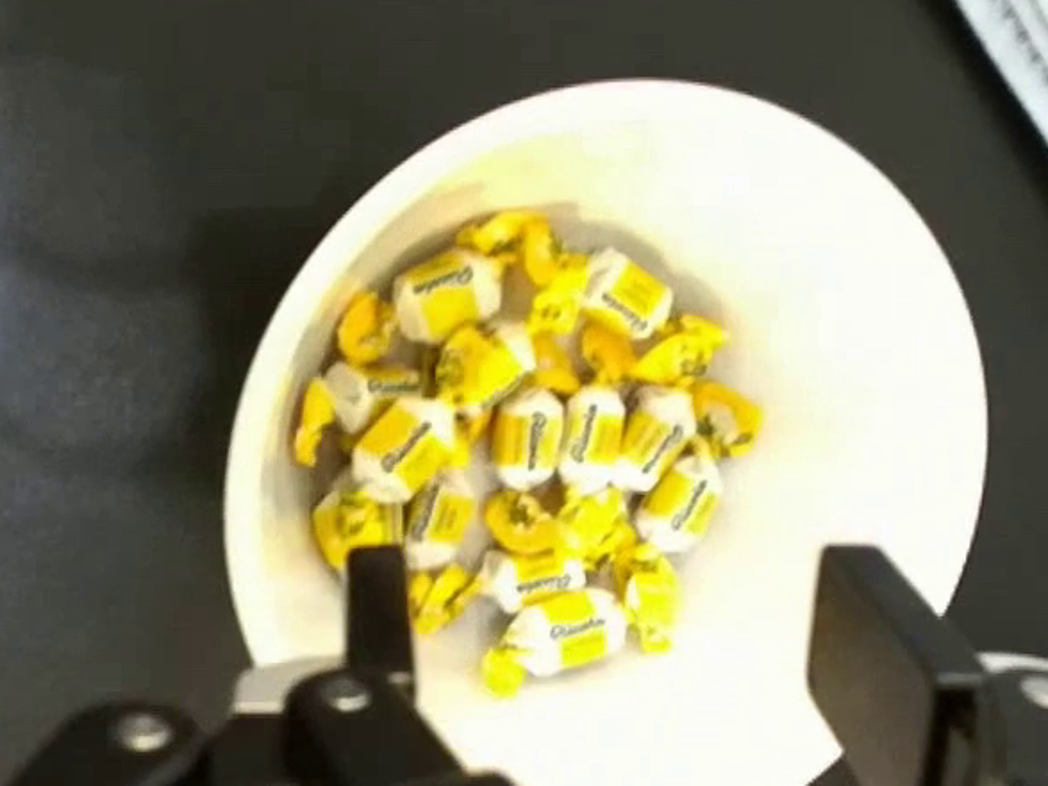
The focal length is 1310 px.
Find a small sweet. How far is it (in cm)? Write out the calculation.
Pixel: (565, 633)
Edge pixels: (482, 664), (622, 610)
Size in pixels = √((622 - 482)² + (664 - 610)²) = 150 px
Physical size ≈ 3.7 cm
Distance from the camera = focal length · physical size / size in pixels = 1310 · 3.7 / 150 = 32.3 cm
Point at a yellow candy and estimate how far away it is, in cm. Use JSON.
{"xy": [366, 324], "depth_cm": 29.4}
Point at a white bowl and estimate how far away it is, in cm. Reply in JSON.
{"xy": [652, 749], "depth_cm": 30.4}
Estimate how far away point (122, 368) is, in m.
0.304
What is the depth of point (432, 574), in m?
0.318
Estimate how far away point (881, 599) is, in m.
0.153
